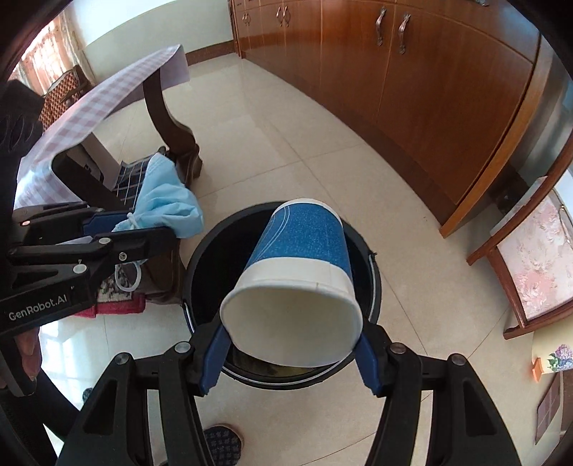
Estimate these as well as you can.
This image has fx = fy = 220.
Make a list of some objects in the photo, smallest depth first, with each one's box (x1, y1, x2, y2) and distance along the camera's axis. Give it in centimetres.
black bucket: [183, 202, 382, 390]; 32.0 cm
wooden chair: [52, 68, 202, 304]; 37.9 cm

